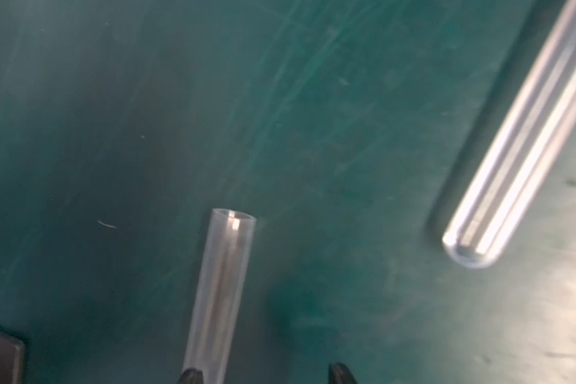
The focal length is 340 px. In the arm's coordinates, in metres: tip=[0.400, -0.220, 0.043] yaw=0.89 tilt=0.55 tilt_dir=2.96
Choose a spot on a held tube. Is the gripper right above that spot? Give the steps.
Held tube: pixel (220, 299)
Where the gripper would land: (285, 333)
Error right in the image ≈ -0.025 m
Error up in the image ≈ 0.010 m
Image right, in the arm's axes = (cos(yaw), sin(yaw)) = (cos(0.89), sin(0.89)) = (0.629, 0.777)
Image up, in the arm's axes = (-sin(yaw), cos(yaw)) = (-0.777, 0.629)
Move = error right * image right + error up * image up = -0.025 * (0.629, 0.777) + 0.010 * (-0.777, 0.629) = (-0.023, -0.013) m
New position = tip + move = (0.400, -0.220) + (-0.023, -0.013) = (0.377, -0.233) m
Distance to move = sqrt((-0.023)^2 + (-0.013)^2) = 0.026 m
Lined up (within 0.02 m)? 0.026 >= 0.02, so no
